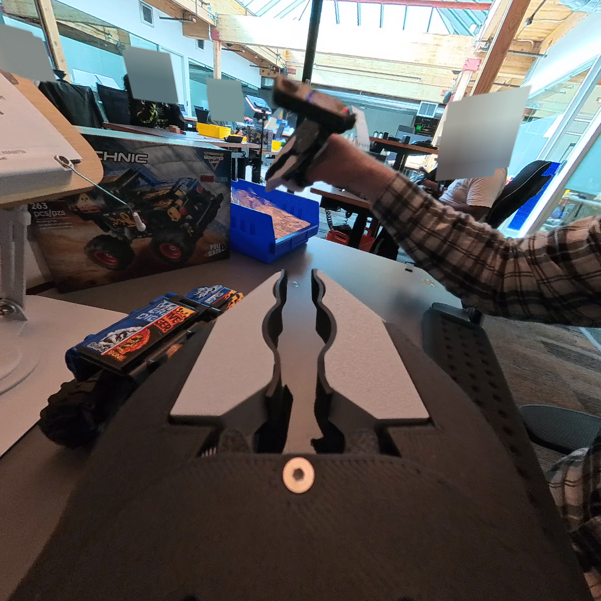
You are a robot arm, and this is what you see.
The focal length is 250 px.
Is the spot at (591, 33) nearer the camera than the spot at (41, 489) is? -> Nope
How much farther from the camera is the spot at (362, 116) than the spot at (20, 258)? -> 6 feet
Of the spot at (508, 339) and the spot at (574, 39), is the latter farther from the camera? -> Yep
